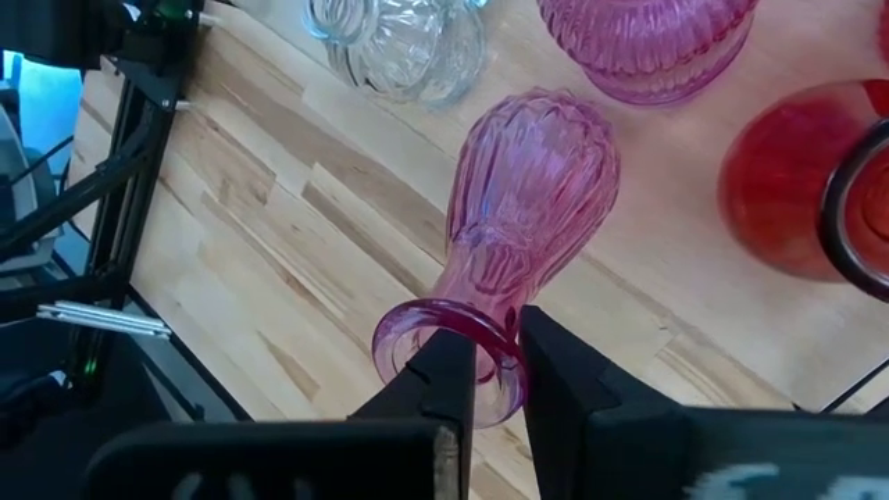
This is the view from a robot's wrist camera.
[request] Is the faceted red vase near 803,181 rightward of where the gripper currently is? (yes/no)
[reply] Yes.
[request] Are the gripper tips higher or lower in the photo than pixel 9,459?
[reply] Higher.
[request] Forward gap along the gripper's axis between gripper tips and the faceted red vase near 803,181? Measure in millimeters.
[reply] 38
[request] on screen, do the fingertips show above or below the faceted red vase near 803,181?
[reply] Below.
